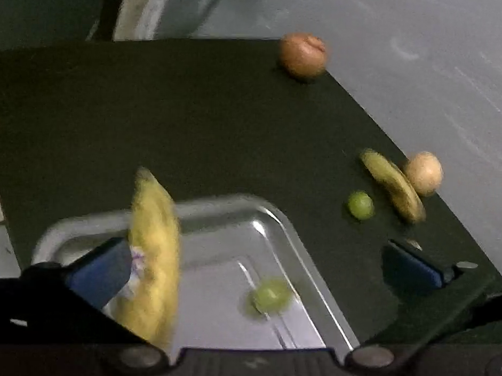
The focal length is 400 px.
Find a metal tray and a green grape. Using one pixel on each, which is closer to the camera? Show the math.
Metal tray: pixel (236, 239), depth ≈ 31.7 cm
Green grape: pixel (272, 297), depth ≈ 27.4 cm
Compare the depths: 27.4 < 31.7
Closer to the camera: green grape
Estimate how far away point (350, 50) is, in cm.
56.9
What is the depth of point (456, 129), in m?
0.477
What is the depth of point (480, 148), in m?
0.455
